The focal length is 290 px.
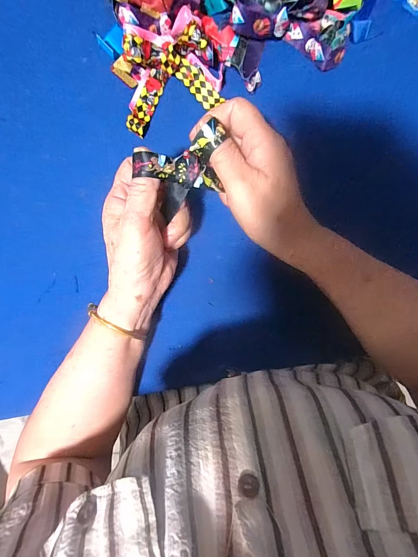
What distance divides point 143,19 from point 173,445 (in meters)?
0.384

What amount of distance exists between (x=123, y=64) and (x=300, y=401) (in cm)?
36.9

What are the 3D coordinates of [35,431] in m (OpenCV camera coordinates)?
(-0.173, 0.152, 0.283)

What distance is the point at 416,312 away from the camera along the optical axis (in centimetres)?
24.5

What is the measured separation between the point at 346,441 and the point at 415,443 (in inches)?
1.39

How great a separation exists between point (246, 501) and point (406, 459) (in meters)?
0.090

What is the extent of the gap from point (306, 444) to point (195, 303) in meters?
0.189

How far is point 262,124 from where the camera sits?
0.224m

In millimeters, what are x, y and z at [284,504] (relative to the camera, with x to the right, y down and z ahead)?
(43, 128, 161)

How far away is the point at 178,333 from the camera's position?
0.338 metres

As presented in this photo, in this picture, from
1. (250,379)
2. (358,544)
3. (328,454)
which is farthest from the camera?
(250,379)

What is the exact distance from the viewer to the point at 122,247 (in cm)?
23.8

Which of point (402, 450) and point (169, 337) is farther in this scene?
point (169, 337)

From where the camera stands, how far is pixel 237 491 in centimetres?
16.6

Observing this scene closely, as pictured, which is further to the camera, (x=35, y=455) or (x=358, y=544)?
(x=35, y=455)

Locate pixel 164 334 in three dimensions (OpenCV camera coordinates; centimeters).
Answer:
(-5.2, 6.6, 33.9)

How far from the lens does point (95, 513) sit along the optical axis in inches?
6.65

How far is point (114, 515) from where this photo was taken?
0.159 meters

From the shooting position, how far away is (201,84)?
1.028 feet

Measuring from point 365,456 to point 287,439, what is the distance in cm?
4.4

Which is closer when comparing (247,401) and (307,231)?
(247,401)

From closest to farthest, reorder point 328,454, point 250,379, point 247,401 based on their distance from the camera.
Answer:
point 328,454 → point 247,401 → point 250,379

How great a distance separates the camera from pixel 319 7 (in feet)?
0.888
